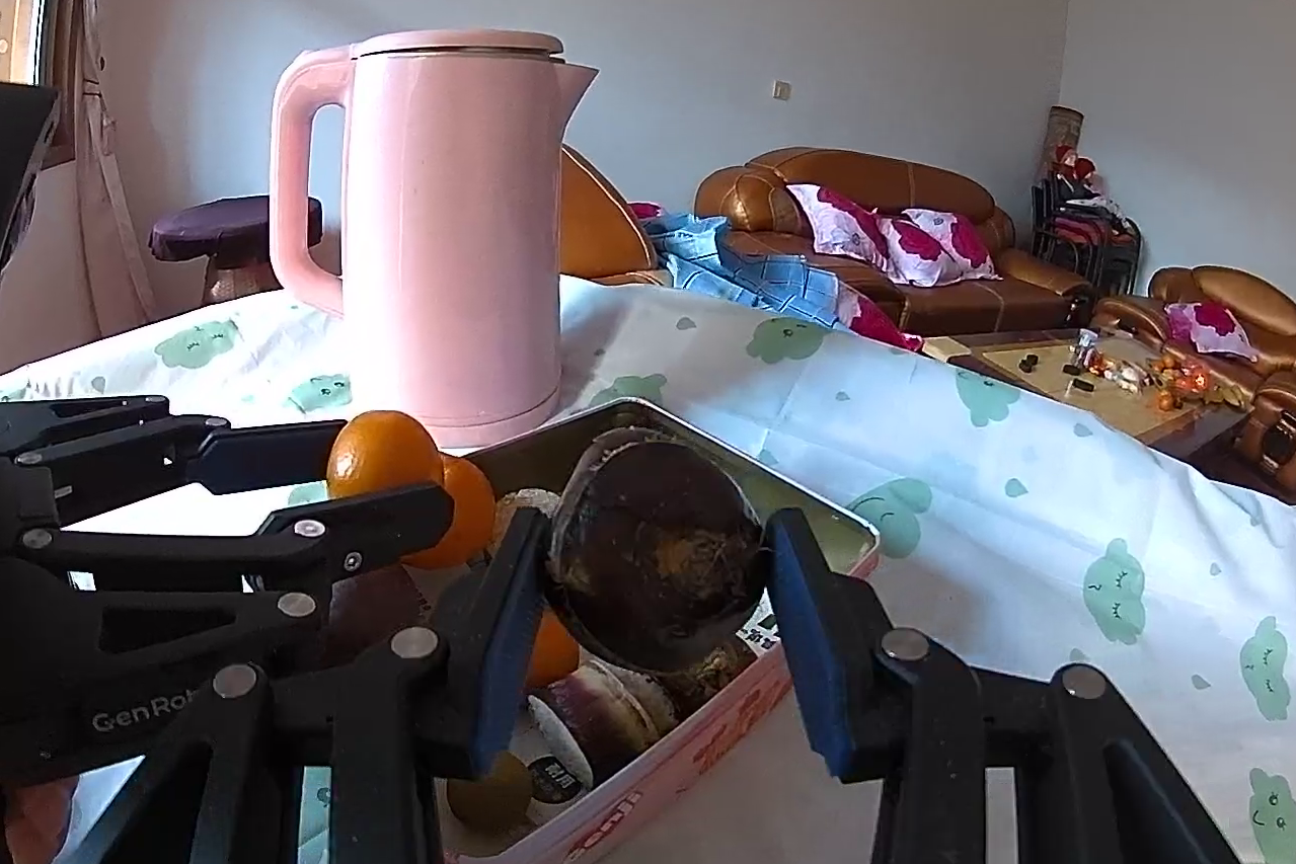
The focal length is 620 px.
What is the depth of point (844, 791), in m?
0.168
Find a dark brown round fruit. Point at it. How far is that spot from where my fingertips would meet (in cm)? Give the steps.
Where the fingertips would meet: pixel (659, 535), depth ≈ 12.9 cm
Dark brown round fruit: pixel (655, 563), depth ≈ 10.2 cm
Forward = object depth - fingertip depth = 10.2 - 12.9 = -2.7 cm
Right of the fingertips ≈ -0.1 cm
Down from the fingertips ≈ -0.3 cm
Total distance = √(forward² + right² + down²) = √((-2.7)² + (-0.1)² + (-0.3)²) = 2.7 cm
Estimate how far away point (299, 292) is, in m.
0.353
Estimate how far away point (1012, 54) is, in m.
3.220
